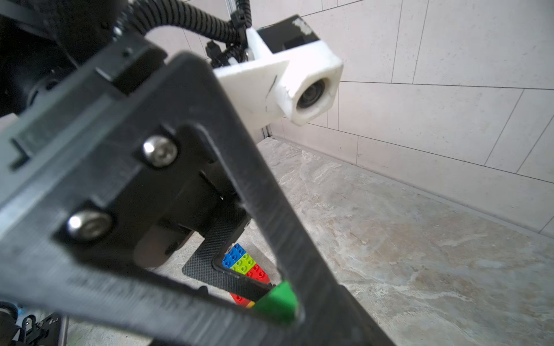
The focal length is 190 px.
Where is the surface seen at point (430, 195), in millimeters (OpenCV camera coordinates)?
(347, 25, 416)

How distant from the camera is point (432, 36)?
0.968 ft

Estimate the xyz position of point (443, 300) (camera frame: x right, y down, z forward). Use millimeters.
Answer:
(257, 161, 285)

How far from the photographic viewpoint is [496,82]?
0.272 m

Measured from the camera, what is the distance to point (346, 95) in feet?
1.460

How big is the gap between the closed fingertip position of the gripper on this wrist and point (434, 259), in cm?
37.0

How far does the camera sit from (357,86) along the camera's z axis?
0.417m

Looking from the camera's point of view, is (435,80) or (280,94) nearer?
(280,94)

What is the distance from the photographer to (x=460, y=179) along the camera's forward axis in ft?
1.188

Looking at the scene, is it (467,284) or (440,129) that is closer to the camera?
(467,284)

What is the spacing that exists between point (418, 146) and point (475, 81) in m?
0.124

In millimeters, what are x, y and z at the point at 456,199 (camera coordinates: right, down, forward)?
(374, 30, 384)

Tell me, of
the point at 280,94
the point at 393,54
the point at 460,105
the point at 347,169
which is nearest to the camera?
the point at 280,94

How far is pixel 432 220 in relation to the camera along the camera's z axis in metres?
0.377

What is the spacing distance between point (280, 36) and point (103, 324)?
10.8 cm

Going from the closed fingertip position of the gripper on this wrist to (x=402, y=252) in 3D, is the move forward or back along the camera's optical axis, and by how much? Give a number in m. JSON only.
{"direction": "forward", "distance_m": 0.252}

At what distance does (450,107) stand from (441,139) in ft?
0.186

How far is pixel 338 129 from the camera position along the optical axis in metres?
0.508

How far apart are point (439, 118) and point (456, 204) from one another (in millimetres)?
172

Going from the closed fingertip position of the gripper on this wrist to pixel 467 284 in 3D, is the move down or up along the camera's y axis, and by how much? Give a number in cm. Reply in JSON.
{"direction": "down", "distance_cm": 9.1}

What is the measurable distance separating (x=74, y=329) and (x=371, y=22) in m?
0.807

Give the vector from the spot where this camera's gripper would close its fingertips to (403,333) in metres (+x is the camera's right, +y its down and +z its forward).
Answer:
(0.187, 0.144, 0.174)

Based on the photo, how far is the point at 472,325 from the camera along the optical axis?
0.845 feet

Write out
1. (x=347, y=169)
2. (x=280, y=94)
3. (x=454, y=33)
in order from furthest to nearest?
1. (x=347, y=169)
2. (x=454, y=33)
3. (x=280, y=94)

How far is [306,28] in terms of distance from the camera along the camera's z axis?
0.089 m

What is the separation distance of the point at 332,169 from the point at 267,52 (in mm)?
515
